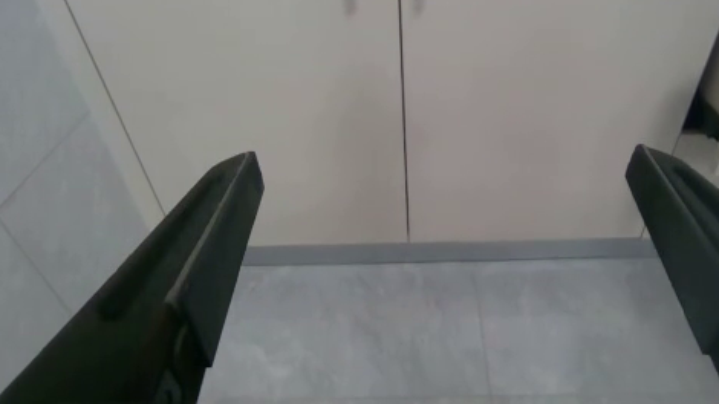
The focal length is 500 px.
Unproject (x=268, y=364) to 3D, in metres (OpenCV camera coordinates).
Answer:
(-0.154, 0.279, 0.880)

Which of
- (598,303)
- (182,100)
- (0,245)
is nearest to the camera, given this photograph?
(0,245)

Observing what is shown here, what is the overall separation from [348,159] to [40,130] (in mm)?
392

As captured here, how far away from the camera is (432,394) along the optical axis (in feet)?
2.666

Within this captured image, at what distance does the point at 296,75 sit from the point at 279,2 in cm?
9.9

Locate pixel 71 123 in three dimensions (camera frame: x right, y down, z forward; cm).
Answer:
(-37.6, -10.4, 68.8)

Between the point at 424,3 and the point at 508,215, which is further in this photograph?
the point at 508,215

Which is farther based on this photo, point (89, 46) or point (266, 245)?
point (266, 245)

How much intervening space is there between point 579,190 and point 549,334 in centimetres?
26.5

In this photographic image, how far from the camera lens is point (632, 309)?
0.871 meters

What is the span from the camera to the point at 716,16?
0.578 meters

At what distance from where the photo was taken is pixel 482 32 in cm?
61.9

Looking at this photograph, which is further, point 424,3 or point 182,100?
point 182,100

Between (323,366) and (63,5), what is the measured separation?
64.4 cm

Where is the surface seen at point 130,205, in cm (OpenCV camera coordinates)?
(-36.0, 0.5, 82.9)

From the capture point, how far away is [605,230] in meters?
0.853

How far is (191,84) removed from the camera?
0.697 m

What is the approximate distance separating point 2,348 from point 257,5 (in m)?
0.473

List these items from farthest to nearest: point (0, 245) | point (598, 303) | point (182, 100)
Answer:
point (598, 303)
point (182, 100)
point (0, 245)

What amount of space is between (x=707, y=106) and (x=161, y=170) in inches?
32.00

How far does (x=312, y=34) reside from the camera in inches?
25.09

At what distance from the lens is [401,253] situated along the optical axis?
3.260 feet

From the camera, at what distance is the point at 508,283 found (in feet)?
3.113
